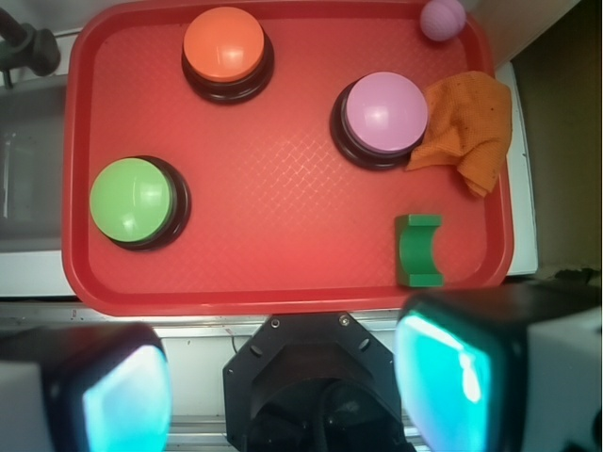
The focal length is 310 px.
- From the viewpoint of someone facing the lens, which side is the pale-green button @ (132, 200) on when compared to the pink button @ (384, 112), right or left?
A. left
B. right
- B
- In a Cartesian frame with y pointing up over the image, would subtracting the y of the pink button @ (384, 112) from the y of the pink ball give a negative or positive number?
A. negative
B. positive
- B
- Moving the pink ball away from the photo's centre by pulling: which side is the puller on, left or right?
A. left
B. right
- B
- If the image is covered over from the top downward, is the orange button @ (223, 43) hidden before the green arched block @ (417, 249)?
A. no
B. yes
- B
